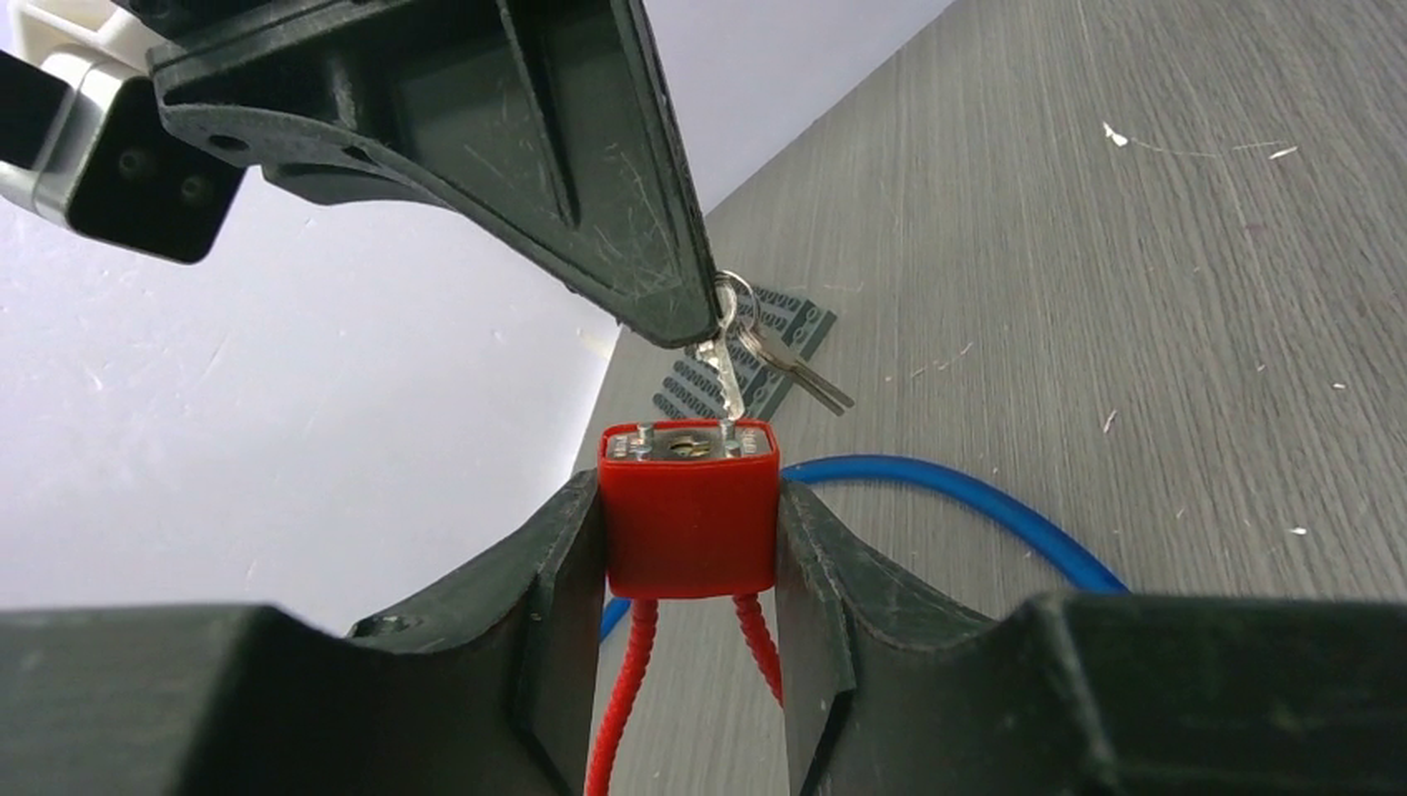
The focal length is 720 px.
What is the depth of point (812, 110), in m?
0.707
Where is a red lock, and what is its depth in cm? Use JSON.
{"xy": [691, 471], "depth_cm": 12.8}
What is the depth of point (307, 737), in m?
0.039
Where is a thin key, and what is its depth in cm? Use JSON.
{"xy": [778, 357], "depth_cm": 15.9}
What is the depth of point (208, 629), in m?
0.033
